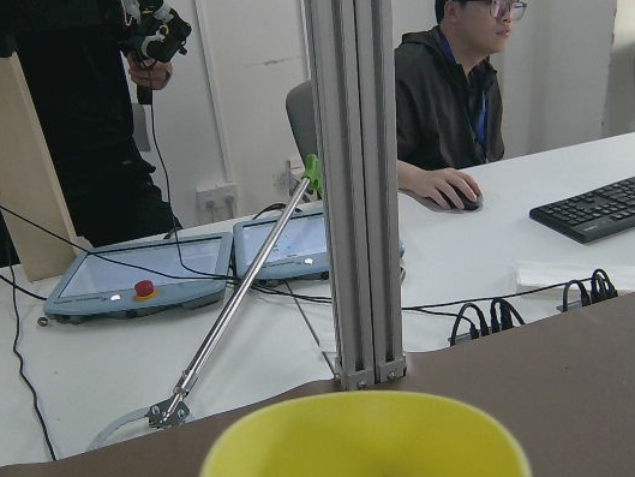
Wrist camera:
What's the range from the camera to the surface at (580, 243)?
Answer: About 99.8 cm from the camera.
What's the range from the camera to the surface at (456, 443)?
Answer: About 13.7 cm from the camera.
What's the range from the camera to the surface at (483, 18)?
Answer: About 133.1 cm from the camera.
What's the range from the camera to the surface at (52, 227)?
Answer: About 104.3 cm from the camera.
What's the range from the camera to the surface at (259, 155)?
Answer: About 252.9 cm from the camera.
